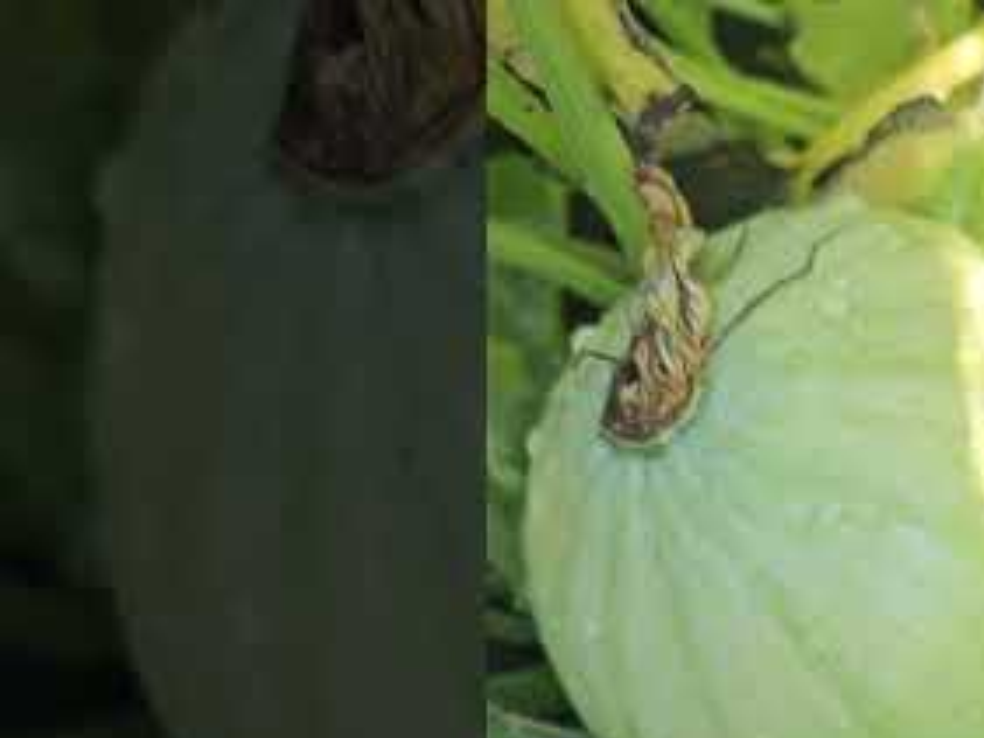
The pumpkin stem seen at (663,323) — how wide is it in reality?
0.02 metres.
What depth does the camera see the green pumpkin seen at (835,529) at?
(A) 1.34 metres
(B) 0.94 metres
(A) 1.34 metres
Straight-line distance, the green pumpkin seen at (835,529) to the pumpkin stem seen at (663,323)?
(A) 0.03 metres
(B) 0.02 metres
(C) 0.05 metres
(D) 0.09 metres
(D) 0.09 metres
